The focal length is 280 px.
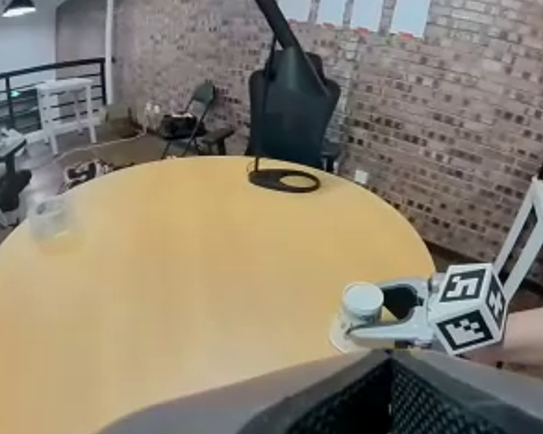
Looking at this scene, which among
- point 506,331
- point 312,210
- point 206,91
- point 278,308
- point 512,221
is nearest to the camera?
point 506,331

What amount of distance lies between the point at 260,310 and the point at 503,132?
1536 millimetres

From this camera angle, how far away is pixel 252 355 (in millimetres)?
378

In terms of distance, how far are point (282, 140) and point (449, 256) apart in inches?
51.37

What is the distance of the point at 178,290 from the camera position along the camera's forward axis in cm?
49.1

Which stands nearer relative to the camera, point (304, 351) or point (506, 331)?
point (506, 331)

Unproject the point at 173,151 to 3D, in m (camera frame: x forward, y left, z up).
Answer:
(2.887, 0.982, 0.632)

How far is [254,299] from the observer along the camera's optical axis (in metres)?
0.47

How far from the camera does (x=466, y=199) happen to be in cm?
140.2

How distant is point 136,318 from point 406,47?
1.73 meters

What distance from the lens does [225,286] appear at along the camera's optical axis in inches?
19.55

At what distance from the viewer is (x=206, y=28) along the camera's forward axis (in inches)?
94.79

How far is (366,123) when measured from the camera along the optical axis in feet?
5.57

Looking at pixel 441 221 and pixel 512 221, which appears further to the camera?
pixel 441 221

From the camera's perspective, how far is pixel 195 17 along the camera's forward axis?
2.46 metres

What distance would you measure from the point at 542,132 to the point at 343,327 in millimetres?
1539

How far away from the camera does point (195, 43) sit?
2.56 m

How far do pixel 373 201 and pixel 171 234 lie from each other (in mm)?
532

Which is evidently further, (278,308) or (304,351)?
(278,308)

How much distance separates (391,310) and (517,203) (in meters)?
1.46

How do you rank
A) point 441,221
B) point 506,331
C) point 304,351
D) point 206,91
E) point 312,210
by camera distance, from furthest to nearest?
point 206,91 → point 441,221 → point 312,210 → point 304,351 → point 506,331

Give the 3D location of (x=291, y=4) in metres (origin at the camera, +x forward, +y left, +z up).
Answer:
(1.765, -0.033, 1.486)

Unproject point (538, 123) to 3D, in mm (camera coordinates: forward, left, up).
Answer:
(966, -1328, 529)
